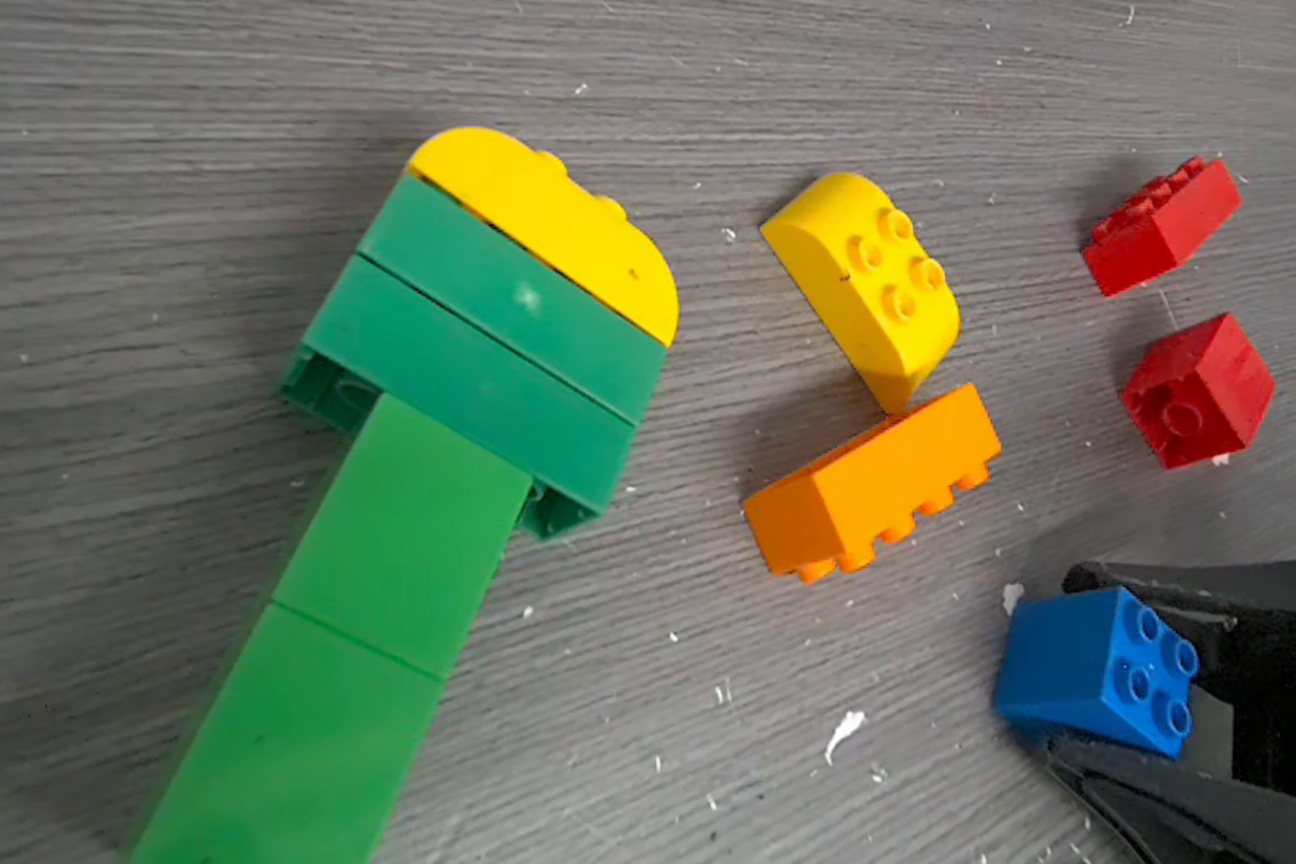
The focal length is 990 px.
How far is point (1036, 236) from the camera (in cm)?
35.3
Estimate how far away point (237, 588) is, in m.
0.18
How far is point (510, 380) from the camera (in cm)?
18.8
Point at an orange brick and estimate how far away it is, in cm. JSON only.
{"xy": [853, 498], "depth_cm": 22.8}
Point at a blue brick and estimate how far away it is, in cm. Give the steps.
Position in the image: (1098, 662)
Edges: (1004, 657), (1191, 677)
Size in the image = sqrt((1191 - 1004)**2 + (677 - 657)**2) = 188 px
True size ~ 4.9 cm
Depth = focal length * true size / size in the image = 990 * 4.9 / 188 = 25.8 cm
